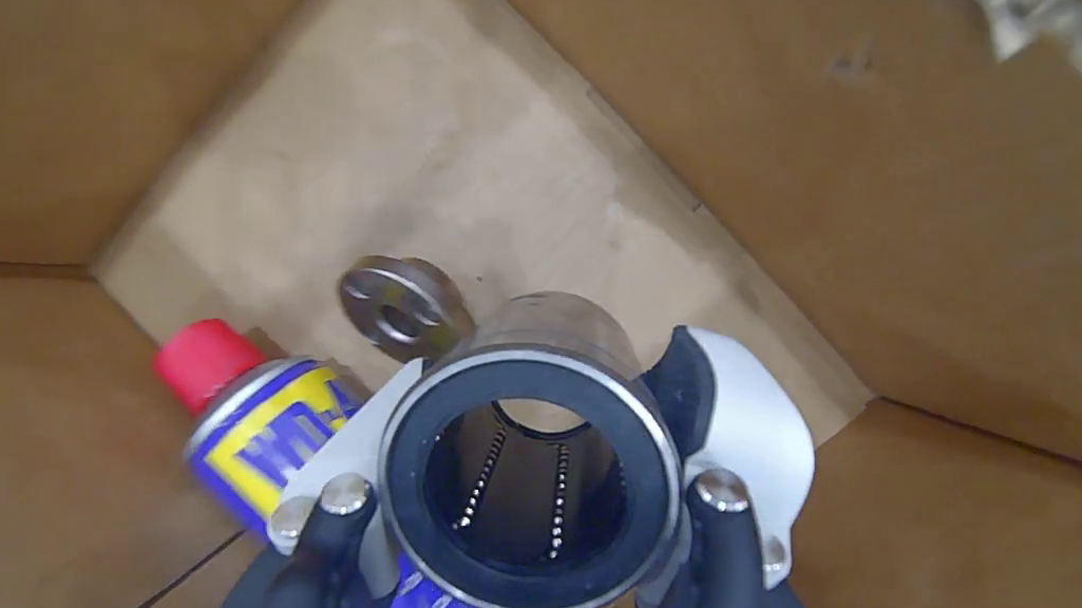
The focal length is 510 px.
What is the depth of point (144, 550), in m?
0.159
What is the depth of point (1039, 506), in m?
0.125
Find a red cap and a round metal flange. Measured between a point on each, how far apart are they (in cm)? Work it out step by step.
Red cap: pixel (207, 353), depth ≈ 18.6 cm
Round metal flange: pixel (403, 306), depth ≈ 18.6 cm
Gap in the image plane ≈ 7.6 cm
Depth gap = 18.6 - 18.6 = 0.0 cm
Total distance = √(gap in the image plane² + depth gap²) = √(7.6² + 0.0²) = 7.6 cm
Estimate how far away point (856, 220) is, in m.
0.129
